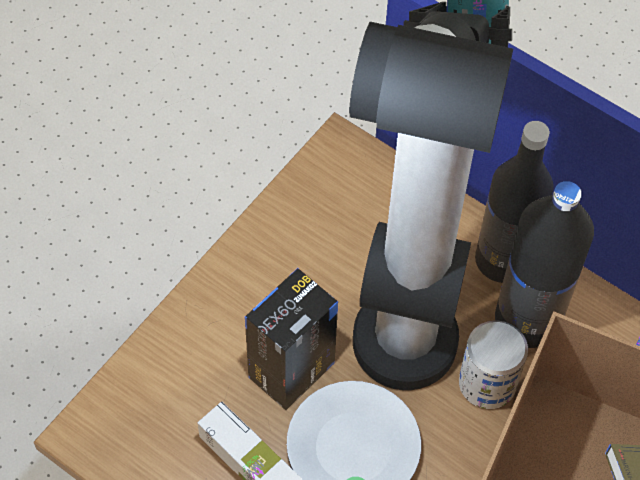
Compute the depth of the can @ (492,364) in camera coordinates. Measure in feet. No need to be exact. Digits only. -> 6
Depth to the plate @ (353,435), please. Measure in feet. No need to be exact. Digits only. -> 6
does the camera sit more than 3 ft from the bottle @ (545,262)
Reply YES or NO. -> YES
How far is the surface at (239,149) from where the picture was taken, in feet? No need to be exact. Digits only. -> 9
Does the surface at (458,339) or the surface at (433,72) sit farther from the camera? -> surface at (458,339)
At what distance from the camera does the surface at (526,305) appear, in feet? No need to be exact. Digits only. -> 6
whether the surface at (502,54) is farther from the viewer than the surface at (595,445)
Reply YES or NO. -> NO
